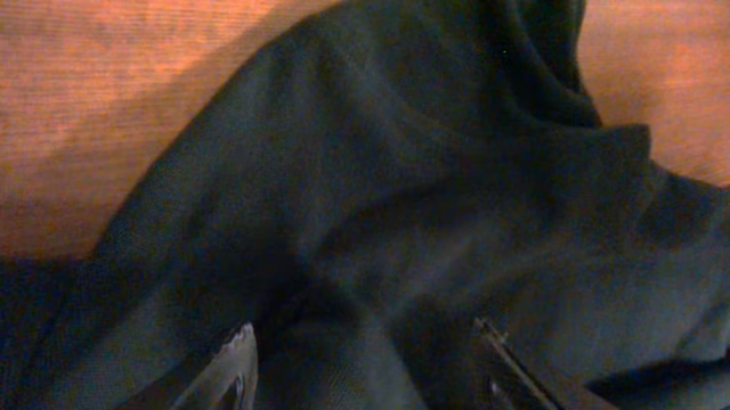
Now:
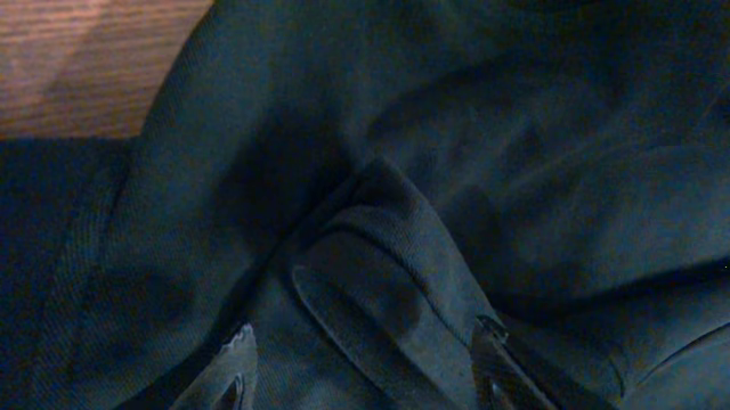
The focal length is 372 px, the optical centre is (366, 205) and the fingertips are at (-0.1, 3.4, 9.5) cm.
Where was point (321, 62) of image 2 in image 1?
[278, 182]
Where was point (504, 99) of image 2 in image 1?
[448, 217]
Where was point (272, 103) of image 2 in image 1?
[227, 224]
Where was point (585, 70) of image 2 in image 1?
[523, 192]
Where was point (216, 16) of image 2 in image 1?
[188, 138]
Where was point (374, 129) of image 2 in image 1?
[326, 245]
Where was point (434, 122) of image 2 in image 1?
[381, 238]
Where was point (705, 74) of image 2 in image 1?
[625, 201]
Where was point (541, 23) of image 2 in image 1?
[484, 148]
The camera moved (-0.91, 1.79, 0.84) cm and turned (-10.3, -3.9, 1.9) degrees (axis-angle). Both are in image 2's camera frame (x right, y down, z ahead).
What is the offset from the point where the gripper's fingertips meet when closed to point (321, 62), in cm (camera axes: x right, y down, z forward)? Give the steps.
In image 1: (278, 182)
Lens distortion: small
With the camera's turn undone = (278, 182) rotated by (10.3, 3.9, -1.9) degrees = (301, 117)
Shift in y = 117 - 62 = 55 px
Pixels from centre = 117 - 205 = -88 px
Depth = (focal length * move down - pixels from centre * move ahead) / shift = (372 * 1.79 - (-88) * 0.84) / 55 = (665.88 - (-73.92)) / 55 = 739.8 / 55 = 13.5 cm
Right of the camera = (x - centre x) * depth / focal length = (321 - 366) * 13.5 / 372 = -1.6 cm
Down from the camera = (y - centre y) * depth / focal length = (62 - 205) * 13.5 / 372 = -5.2 cm
From the fingertips = (right, down, depth) - fingertips = (-1.6, -5.2, 13.5) - (-0.1, 3.4, 9.5) = (-1.5, -8.6, 4.0) cm
Is that point where the fingertips would close? no
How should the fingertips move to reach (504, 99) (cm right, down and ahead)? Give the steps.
In image 1: (448, 217)
Lens distortion: small
With the camera's turn undone = (448, 217) rotated by (10.3, 3.9, -1.9) degrees = (475, 146)
Shift in y = 146 - 99 = 47 px
Pixels from centre = 146 - 205 = -59 px
Depth = (focal length * move down - pixels from centre * move ahead) / shift = (372 * 1.79 - (-59) * 0.84) / 47 = (665.88 - (-49.56)) / 47 = 715.44 / 47 = 15.2 cm
Right of the camera = (x - centre x) * depth / focal length = (504 - 366) * 15.2 / 372 = 5.6 cm
Down from the camera = (y - centre y) * depth / focal length = (99 - 205) * 15.2 / 372 = -4.3 cm
From the fingertips = (right, down, depth) - fingertips = (5.6, -4.3, 15.2) - (-0.1, 3.4, 9.5) = (5.7, -7.7, 5.7) cm
Is that point where the fingertips would close? no
